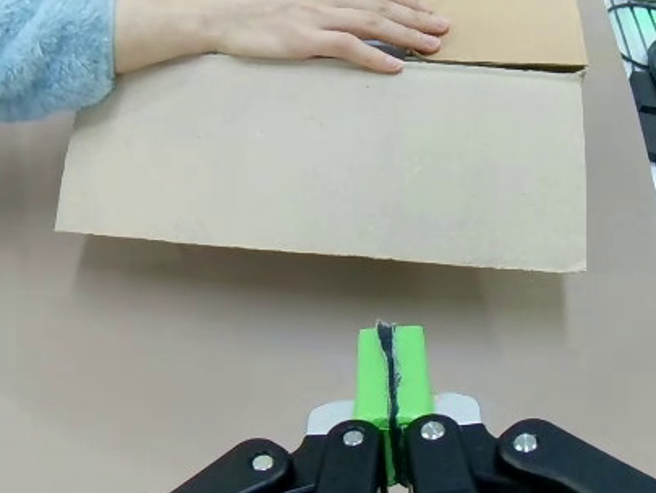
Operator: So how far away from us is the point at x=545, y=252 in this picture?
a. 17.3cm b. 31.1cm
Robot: b.
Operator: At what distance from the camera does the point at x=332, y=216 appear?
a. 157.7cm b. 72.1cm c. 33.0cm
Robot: c.
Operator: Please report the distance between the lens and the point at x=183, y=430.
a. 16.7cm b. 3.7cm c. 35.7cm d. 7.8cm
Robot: c.
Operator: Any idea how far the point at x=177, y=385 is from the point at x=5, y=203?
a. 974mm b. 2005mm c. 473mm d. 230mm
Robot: d.
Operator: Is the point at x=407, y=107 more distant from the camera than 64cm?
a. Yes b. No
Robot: b.
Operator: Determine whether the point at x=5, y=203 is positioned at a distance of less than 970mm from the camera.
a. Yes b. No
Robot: a.
